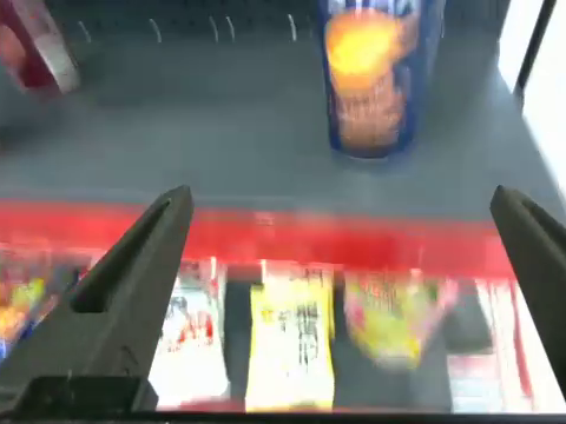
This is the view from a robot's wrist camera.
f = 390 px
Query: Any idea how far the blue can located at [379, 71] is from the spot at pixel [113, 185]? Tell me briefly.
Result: It's about 22.8 centimeters.
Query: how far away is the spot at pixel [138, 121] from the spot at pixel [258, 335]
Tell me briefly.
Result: I get 42.6 centimeters.
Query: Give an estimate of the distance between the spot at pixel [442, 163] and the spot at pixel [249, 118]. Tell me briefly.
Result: About 17.7 centimeters.
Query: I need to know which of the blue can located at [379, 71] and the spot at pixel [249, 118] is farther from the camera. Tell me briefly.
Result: I'd go with the spot at pixel [249, 118].
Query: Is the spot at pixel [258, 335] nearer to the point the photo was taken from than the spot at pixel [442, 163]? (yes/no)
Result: no
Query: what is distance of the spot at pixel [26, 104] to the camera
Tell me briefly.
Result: Close to 41.0 centimeters.
